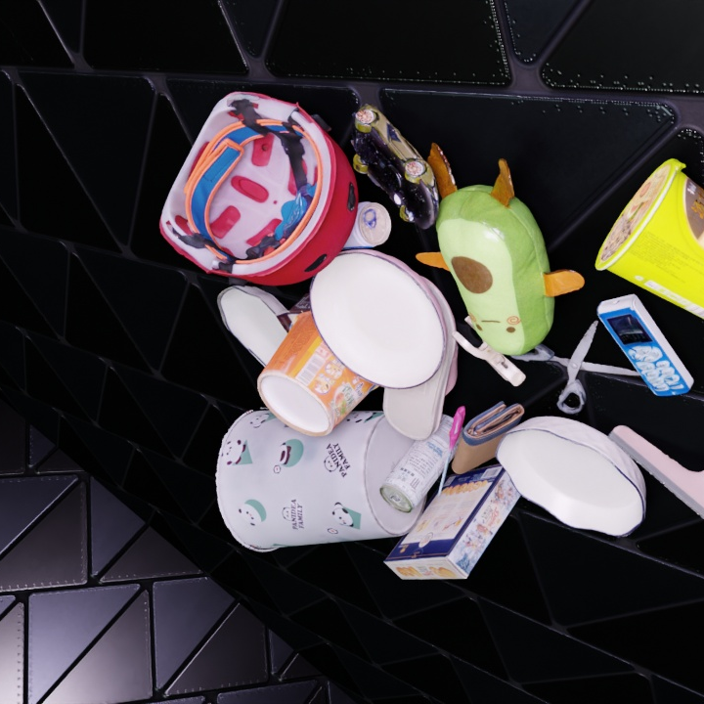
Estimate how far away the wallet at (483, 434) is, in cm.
119.7
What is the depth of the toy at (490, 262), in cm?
93.4
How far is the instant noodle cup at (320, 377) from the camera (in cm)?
122.1
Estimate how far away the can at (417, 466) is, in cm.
127.4
